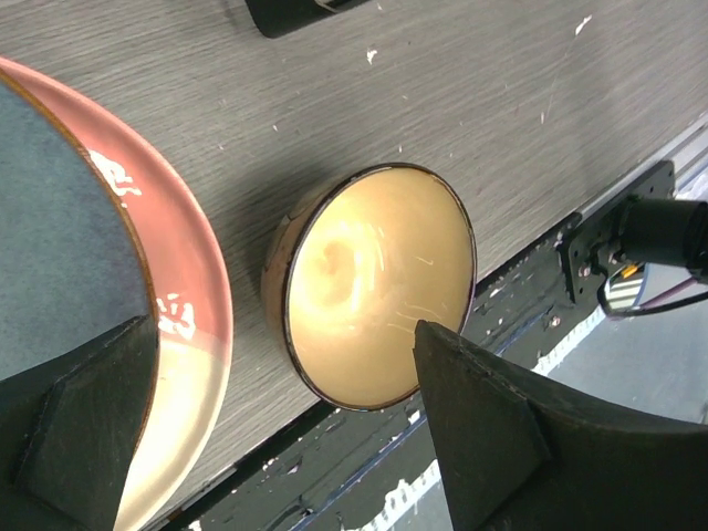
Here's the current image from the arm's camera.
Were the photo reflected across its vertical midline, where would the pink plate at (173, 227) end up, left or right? Right.
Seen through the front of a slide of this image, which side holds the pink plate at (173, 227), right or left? Left.
